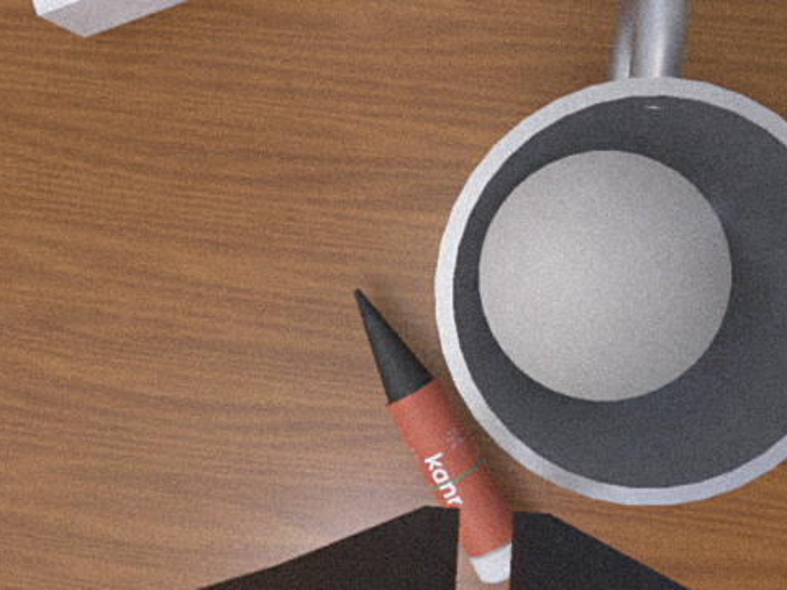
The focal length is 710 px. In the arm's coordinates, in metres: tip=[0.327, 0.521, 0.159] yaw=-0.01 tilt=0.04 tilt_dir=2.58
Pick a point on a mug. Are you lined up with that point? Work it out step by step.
Mug: at (651, 281)
Going straight down, the gripper lands at: (503, 416)
Offset right in the picture ≈ 0.039 m
Offset up in the picture ≈ 0.041 m
Picture right, in the arm's axes = (cos(yaw), sin(yaw)) = (cos(-0.01), sin(-0.01)) = (1.000, -0.010)
Picture up, in the arm's axes = (-sin(yaw), cos(yaw)) = (0.010, 1.000)
Move = offset right * picture right + offset up * picture up = 0.039 * (1.000, -0.010) + 0.041 * (0.010, 1.000) = (0.039, 0.041) m
New position = tip + move = (0.327, 0.521) + (0.039, 0.041) = (0.366, 0.562) m
Distance to move = sqrt(0.039^2 + 0.041^2) = 0.057 m
Lined up (within 0.02 m)? 0.057 >= 0.02, so no
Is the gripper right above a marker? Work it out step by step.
Marker: at (441, 448)
Going straight down, the gripper lands at: (503, 416)
Offset right in the picture ≈ -0.015 m
Offset up in the picture ≈ -0.005 m
Picture right, in the arm's axes = (cos(yaw), sin(yaw)) = (cos(-0.01), sin(-0.01)) = (1.000, -0.010)
Picture up, in the arm's axes = (-sin(yaw), cos(yaw)) = (0.010, 1.000)
Move = offset right * picture right + offset up * picture up = -0.015 * (1.000, -0.010) + (-0.005) * (0.010, 1.000) = (-0.015, -0.005) m
New position = tip + move = (0.327, 0.521) + (-0.015, -0.005) = (0.312, 0.516) m
Distance to move = sqrt((-0.015)^2 + (-0.005)^2) = 0.016 m
Lined up (within 0.02 m)? 0.016 < 0.02, so yes
